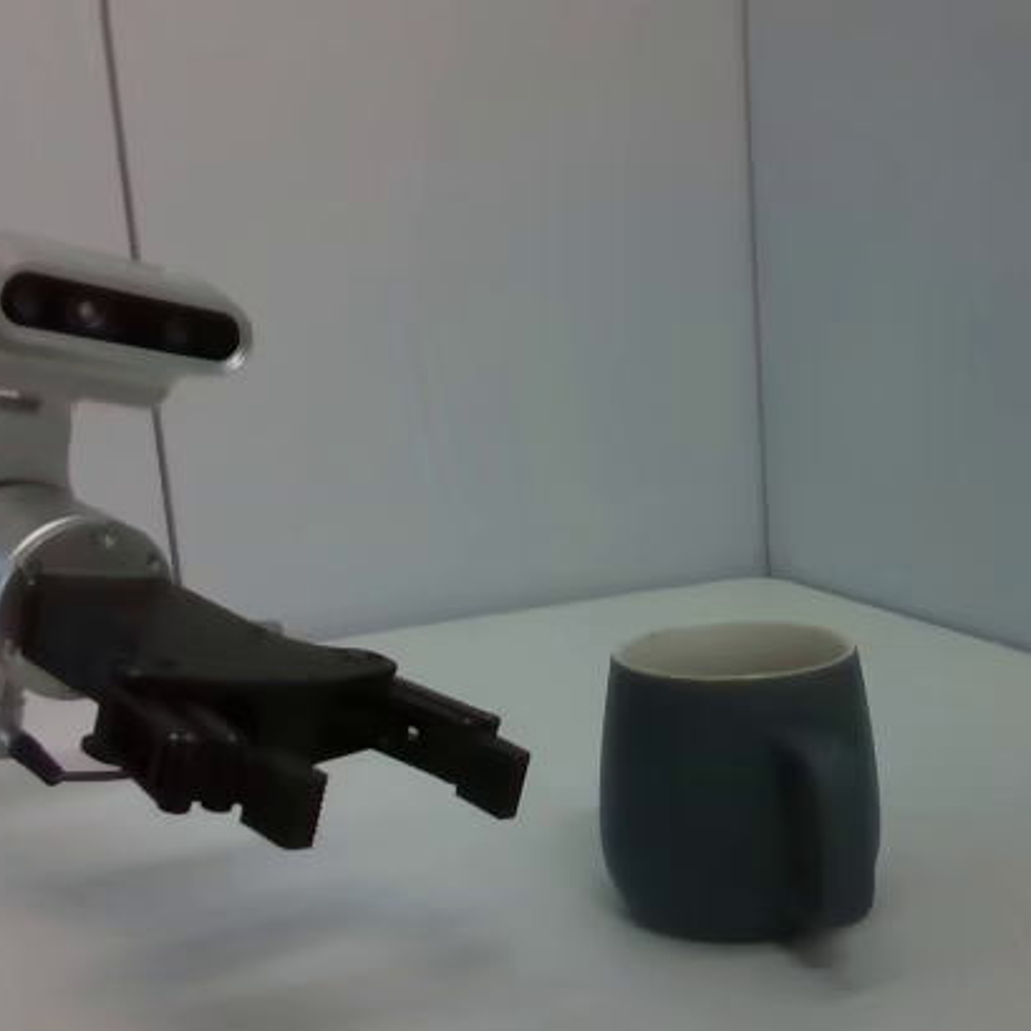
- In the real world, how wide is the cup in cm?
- about 8.9cm
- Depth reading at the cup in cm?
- about 46.1cm
